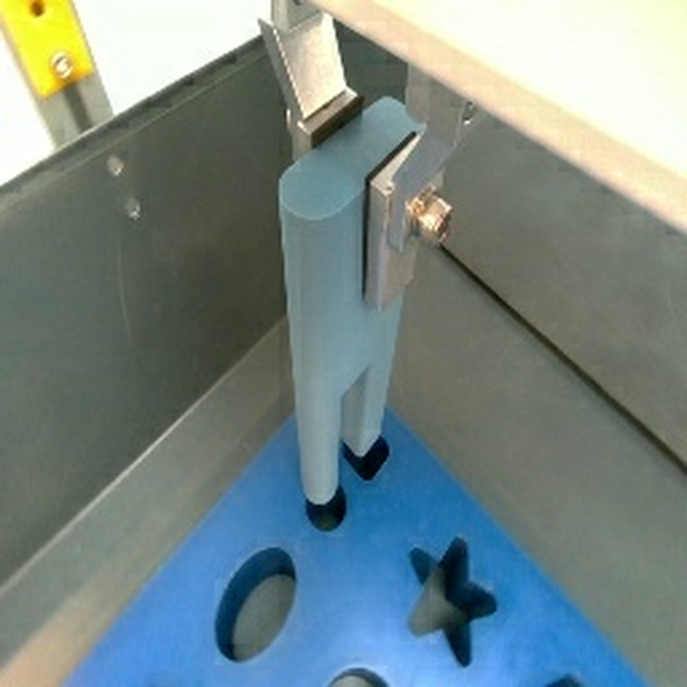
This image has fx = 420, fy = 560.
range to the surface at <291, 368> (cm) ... 32.7
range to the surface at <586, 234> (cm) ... 31.7
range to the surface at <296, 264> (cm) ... 12.8
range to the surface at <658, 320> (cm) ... 29.7
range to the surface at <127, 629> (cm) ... 20.3
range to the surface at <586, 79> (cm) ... 6.3
